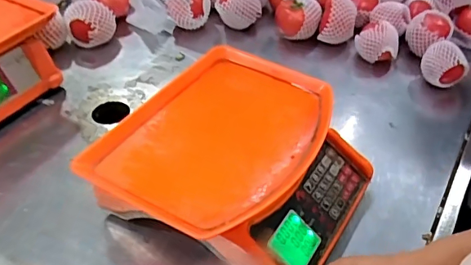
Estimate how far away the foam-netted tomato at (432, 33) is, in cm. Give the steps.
Opposite edges: (407, 44), (449, 17)
Actual span: about 9.5 cm
Apparent span = sqrt((449 - 407)^2 + (44 - 17)^2) = 50 px
Focal length: about 460 px
Distance = focal length * actual span / apparent span = 460 * 9.5 / 50 = 87.4 cm
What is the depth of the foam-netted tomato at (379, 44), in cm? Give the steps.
Opposite edges: (354, 41), (399, 41)
Actual span: about 8.6 cm
Apparent span = 399 - 354 = 45 px
Distance = focal length * actual span / apparent span = 460 * 8.6 / 45 = 87.9 cm
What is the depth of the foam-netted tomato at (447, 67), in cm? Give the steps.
Opposite edges: (420, 66), (469, 66)
Actual span: about 8.8 cm
Apparent span = 469 - 420 = 49 px
Distance = focal length * actual span / apparent span = 460 * 8.8 / 49 = 82.6 cm
